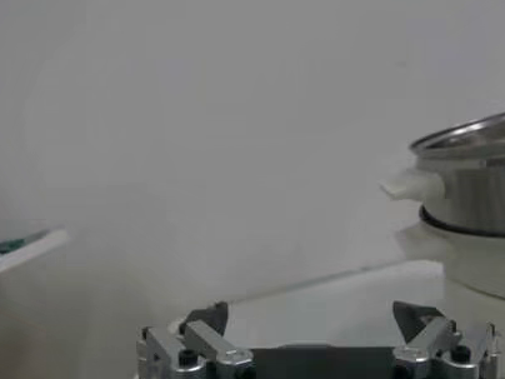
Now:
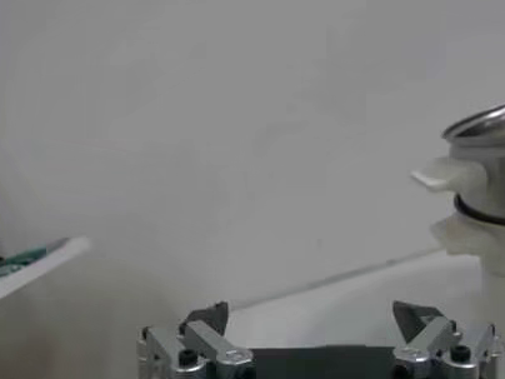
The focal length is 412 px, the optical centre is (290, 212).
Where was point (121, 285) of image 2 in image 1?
[99, 281]
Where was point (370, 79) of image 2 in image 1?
[352, 91]
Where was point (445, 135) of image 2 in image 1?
[412, 147]
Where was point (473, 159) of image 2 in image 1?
[433, 170]
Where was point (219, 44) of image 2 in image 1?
[207, 50]
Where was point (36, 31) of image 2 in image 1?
[28, 27]
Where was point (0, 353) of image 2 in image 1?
out of view
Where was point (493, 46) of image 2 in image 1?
[469, 67]
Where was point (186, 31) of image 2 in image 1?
[176, 36]
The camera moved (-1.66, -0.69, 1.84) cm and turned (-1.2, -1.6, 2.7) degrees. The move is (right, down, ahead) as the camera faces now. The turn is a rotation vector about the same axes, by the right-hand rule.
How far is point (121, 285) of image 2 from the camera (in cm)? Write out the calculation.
In image 1: (99, 281)
Lens distortion: small
With the camera's turn undone = (99, 281) rotated by (1.2, 1.6, -2.7) degrees = (117, 280)
Parallax in y = 280 - 285 = -5 px, too small to triangulate
Depth ≈ 73.7 cm
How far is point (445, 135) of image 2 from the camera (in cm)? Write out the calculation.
In image 1: (412, 147)
Lens distortion: small
With the camera's turn undone = (412, 147) rotated by (1.2, 1.6, -2.7) degrees = (422, 131)
Parallax in x = 422 - 445 = -23 px
Pixels from centre = 422 - 290 = 132 px
Depth = (focal length · move right - pixels from centre · move ahead) / parallax = (412 · (-1.66) - 132 · 1.84) / (-23) = (-683.92 - 242.88) / (-23) = -926.8 / (-23) = 40.3 cm
